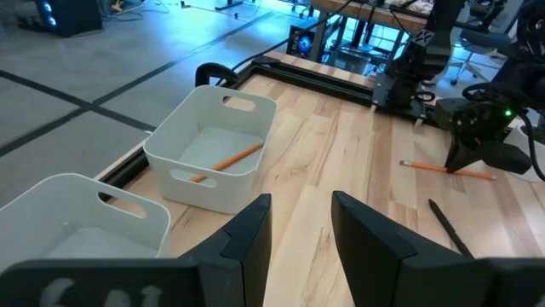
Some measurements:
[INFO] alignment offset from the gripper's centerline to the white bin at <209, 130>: left 0.131 m / down 0.071 m
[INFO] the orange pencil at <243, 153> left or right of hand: left
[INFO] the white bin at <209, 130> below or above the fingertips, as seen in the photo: above
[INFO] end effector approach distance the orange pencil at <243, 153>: 0.330 m
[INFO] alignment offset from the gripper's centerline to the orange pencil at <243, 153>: left 0.064 m / down 0.095 m
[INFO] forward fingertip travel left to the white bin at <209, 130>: 0.386 m
